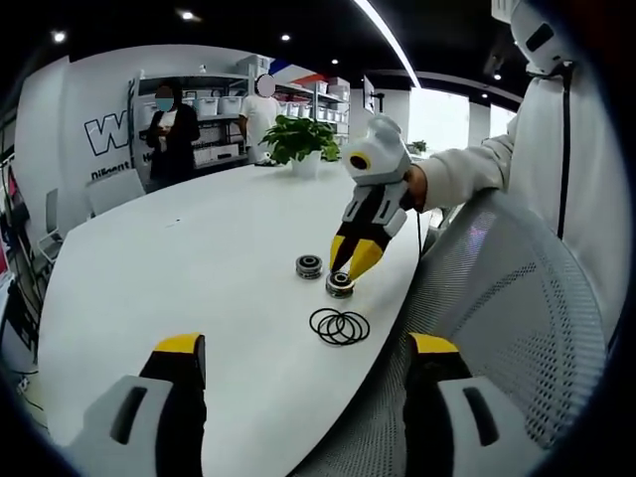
- Compute the depth of the point at (192, 85) in camera coordinates. No need to be exact.
- Around 1.72 metres.
- Which has the larger distance to the camera, the point at (292, 177) or the point at (280, 206)?
- The point at (292, 177).
- Estimate how far from the lens the point at (261, 66) is. No need to be exact.
- Around 2.07 metres.
